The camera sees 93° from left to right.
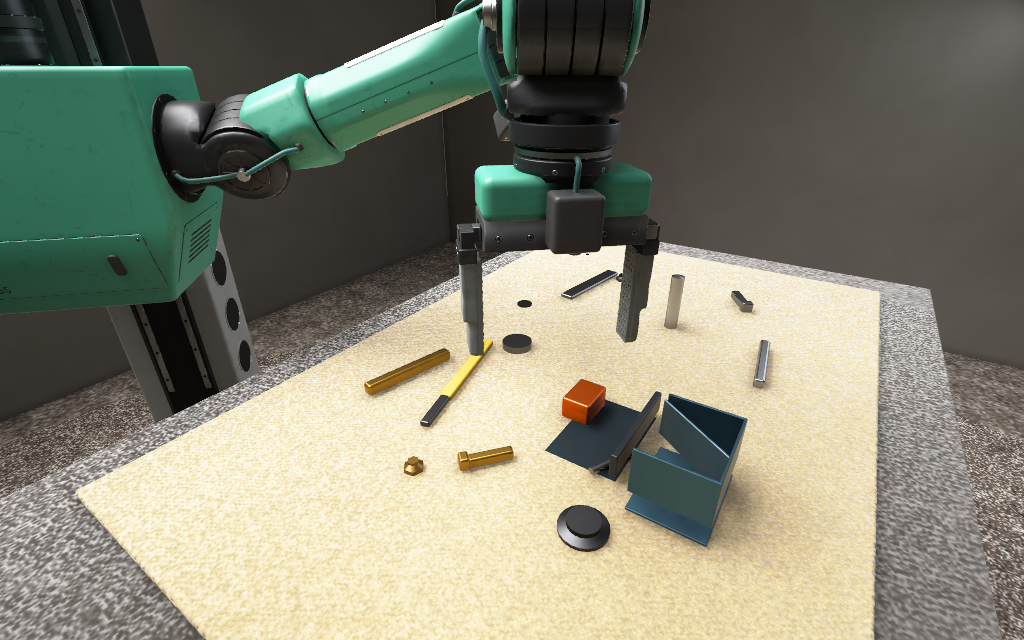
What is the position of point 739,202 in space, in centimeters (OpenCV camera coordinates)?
(107.0, -55.2, 231.1)

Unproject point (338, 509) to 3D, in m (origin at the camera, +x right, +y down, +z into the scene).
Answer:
(-0.164, 0.179, 0.464)

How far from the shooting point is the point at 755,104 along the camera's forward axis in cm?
212.7

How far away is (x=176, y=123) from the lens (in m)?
0.604

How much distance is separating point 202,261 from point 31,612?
0.521 m

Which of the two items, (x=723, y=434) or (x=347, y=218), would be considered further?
(x=347, y=218)

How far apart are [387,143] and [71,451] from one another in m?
1.991

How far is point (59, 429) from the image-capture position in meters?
1.661

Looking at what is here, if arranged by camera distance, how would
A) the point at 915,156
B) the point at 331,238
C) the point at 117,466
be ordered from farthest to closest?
the point at 331,238 → the point at 915,156 → the point at 117,466

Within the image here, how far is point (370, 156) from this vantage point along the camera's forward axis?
8.869 feet

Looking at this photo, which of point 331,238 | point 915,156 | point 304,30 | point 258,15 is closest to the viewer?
point 915,156

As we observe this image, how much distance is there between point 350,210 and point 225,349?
1895mm

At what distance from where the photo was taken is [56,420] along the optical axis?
170.4 centimetres

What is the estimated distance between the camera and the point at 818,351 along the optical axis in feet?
2.358

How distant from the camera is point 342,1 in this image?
2.343 meters

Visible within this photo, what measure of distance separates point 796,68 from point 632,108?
2.309 ft

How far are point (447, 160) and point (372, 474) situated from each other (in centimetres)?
295.2

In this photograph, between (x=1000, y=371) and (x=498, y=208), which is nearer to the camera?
(x=498, y=208)

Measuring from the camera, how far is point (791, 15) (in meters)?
1.947

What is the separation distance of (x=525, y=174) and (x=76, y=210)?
61.8 centimetres

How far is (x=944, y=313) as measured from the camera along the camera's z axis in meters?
2.035

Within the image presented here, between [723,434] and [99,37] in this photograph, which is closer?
[723,434]

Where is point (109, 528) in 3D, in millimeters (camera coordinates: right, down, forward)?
(-366, 190, 447)
